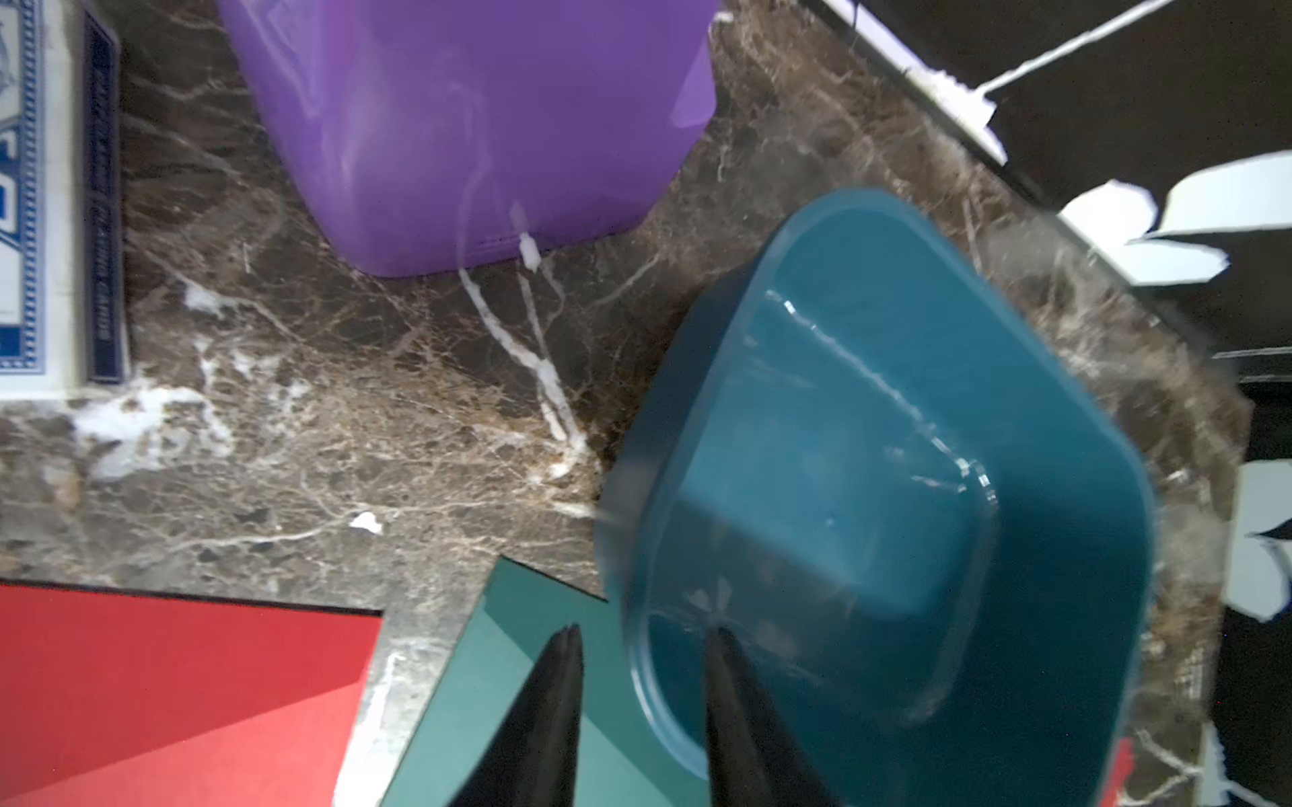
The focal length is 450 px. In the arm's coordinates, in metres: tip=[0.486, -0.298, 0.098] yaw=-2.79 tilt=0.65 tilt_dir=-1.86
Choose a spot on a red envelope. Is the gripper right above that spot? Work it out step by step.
Red envelope: pixel (168, 701)
Where the gripper would land: (615, 625)
Error right in the image ≈ -0.105 m
Error up in the image ≈ -0.028 m
Image right, in the arm's axes = (cos(yaw), sin(yaw)) = (cos(-2.79), sin(-2.79)) = (-0.939, -0.344)
Image up, in the arm's axes = (-sin(yaw), cos(yaw)) = (0.344, -0.939)
Move = error right * image right + error up * image up = -0.105 * (-0.939, -0.344) + (-0.028) * (0.344, -0.939) = (0.089, 0.062) m
New position = tip + move = (0.486, -0.298) + (0.089, 0.062) = (0.575, -0.236) m
Distance to move = sqrt(0.089^2 + 0.062^2) = 0.108 m
Lined up (within 0.02 m)? 0.108 >= 0.02, so no
